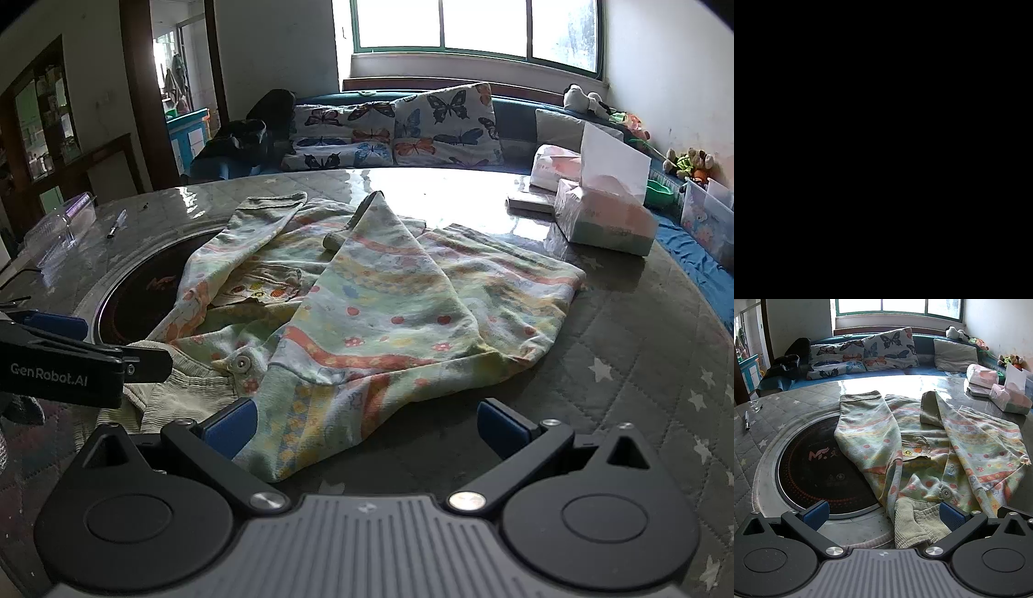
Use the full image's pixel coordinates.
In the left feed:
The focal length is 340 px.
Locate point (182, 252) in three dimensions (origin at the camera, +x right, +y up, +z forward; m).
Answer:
(-0.235, 0.085, 0.382)

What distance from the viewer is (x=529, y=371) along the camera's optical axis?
210 millimetres

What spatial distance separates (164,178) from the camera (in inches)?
89.14

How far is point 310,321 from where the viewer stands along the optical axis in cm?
22.1

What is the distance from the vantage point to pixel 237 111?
181.8 centimetres

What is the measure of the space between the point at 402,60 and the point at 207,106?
267.3 cm

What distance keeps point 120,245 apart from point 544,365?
57.4 cm

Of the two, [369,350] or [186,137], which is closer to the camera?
[369,350]

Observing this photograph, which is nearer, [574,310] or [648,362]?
[648,362]

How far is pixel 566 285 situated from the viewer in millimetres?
252

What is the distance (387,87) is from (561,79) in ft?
4.594

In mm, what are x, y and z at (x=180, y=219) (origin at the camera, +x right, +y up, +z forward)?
(-296, 158, 464)

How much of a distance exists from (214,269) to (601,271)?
0.392 m

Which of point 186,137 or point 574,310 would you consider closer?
point 574,310

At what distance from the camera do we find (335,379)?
198mm

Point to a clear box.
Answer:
(60, 226)

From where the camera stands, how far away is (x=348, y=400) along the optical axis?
7.12 inches

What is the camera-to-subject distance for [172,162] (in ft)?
7.497
